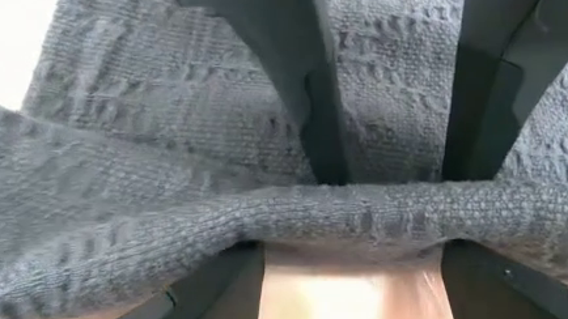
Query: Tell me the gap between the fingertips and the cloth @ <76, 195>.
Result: 84 millimeters.
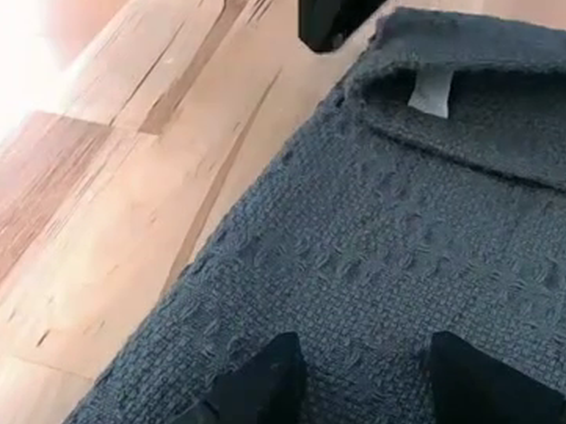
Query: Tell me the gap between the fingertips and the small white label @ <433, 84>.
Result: 86 millimeters.
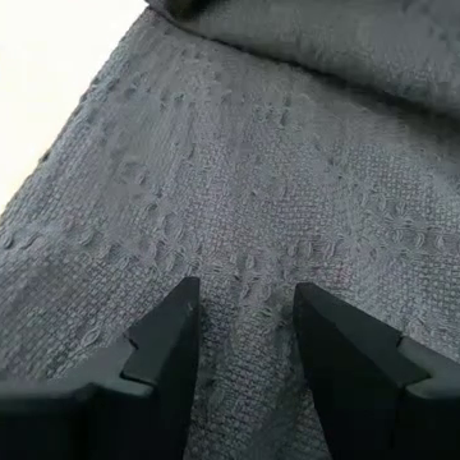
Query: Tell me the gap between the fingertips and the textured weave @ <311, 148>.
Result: 65 millimeters.
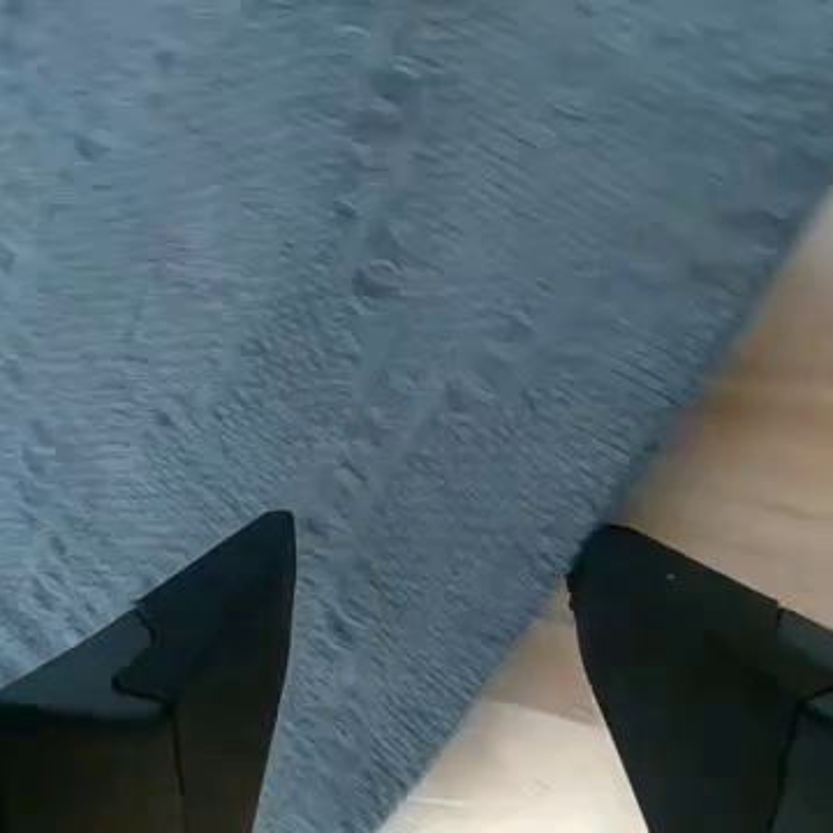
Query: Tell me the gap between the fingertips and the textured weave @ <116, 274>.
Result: 74 millimeters.
